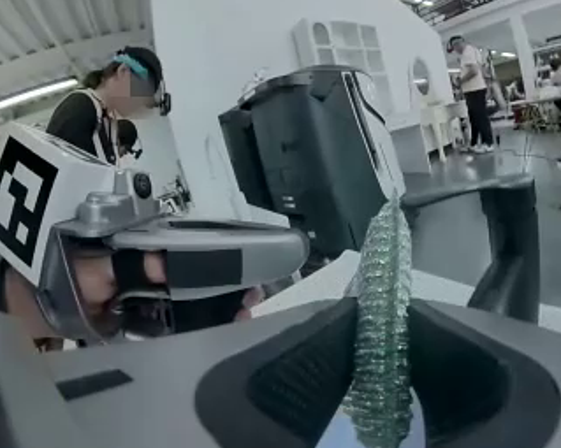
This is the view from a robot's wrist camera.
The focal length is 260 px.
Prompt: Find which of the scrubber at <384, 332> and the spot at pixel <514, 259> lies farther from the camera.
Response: the spot at pixel <514, 259>

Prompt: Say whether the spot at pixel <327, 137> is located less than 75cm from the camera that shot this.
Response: no

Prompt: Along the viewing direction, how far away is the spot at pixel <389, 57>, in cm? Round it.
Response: 258cm

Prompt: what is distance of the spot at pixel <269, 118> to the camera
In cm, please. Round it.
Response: 127cm

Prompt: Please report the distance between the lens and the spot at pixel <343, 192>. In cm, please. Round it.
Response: 119cm

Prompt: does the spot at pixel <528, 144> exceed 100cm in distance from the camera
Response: yes

